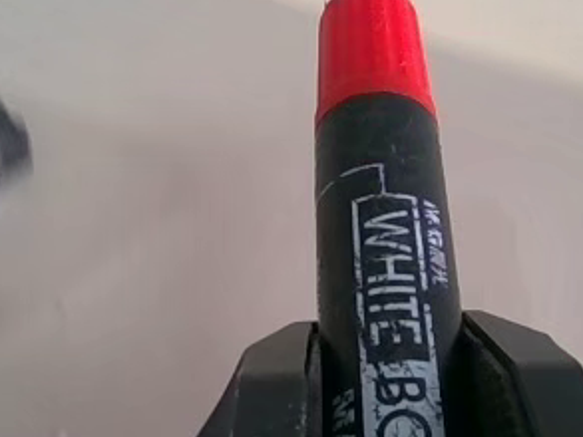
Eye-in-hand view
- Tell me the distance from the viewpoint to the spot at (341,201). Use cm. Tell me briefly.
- Measured from the camera, the spot at (341,201) is 10 centimeters away.
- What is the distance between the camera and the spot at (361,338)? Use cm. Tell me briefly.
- From the viewpoint of this photo, the spot at (361,338) is 8 centimeters away.
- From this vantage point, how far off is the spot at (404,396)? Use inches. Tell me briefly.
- Along the camera's viewing axis, the spot at (404,396) is 3 inches out.
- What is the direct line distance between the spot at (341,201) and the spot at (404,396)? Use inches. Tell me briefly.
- The Euclidean distance from the spot at (341,201) to the spot at (404,396) measures 1 inch.
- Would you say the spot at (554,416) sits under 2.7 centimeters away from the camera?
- No.
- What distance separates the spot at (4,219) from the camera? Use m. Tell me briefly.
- Relative to the camera, the spot at (4,219) sits at a depth of 0.19 meters.
